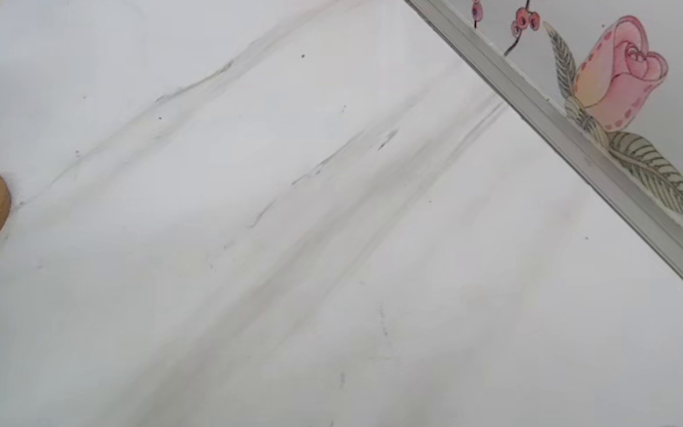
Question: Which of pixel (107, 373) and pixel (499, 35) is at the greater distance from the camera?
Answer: pixel (499, 35)

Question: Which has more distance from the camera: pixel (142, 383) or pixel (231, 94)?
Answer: pixel (231, 94)

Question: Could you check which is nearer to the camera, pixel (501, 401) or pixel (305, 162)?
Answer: pixel (501, 401)

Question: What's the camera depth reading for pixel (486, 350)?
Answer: 21.6 centimeters

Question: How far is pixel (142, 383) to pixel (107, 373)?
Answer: 1.3 centimeters

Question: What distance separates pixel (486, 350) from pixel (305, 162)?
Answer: 11.6 centimeters

